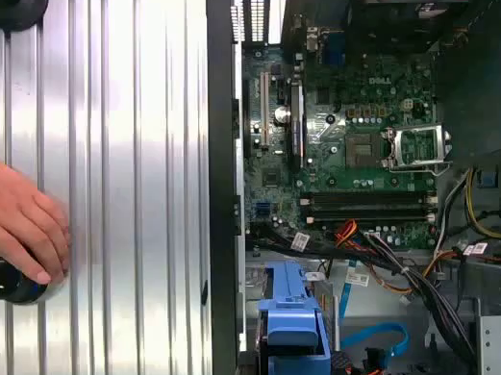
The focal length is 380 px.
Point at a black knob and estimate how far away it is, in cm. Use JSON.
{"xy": [9, 281], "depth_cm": 40.8}
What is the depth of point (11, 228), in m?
0.408
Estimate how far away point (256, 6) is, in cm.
37.3
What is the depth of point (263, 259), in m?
0.461
